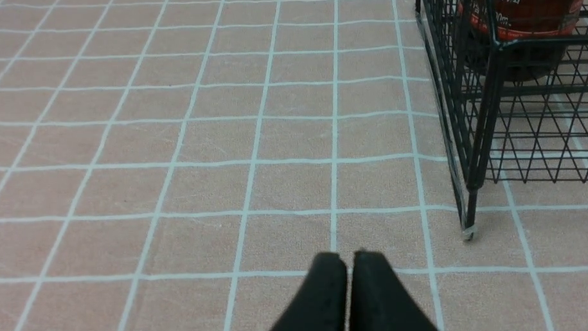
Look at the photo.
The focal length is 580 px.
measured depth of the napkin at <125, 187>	not in the image
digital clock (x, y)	digital clock not visible
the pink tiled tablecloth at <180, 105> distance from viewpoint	39.4 centimeters
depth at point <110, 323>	27.7 centimeters
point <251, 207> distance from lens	32.1 centimeters
